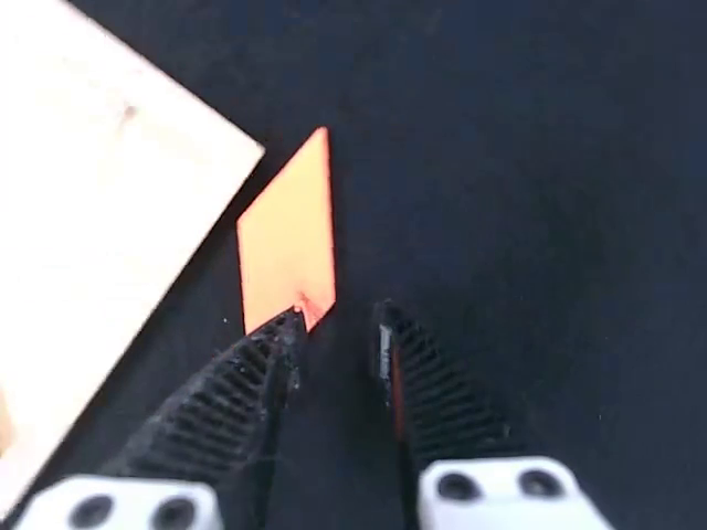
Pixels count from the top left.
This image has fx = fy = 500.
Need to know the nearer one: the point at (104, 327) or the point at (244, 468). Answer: the point at (244, 468)
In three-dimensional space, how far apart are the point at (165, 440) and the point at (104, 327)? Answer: 6.2cm
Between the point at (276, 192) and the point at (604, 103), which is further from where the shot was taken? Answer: the point at (604, 103)
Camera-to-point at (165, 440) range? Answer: 8.7cm
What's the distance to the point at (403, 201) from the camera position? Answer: 15.4cm
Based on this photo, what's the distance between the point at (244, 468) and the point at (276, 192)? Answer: 7.9cm
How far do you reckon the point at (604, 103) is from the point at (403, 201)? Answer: 7.5cm
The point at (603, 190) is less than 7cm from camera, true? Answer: no
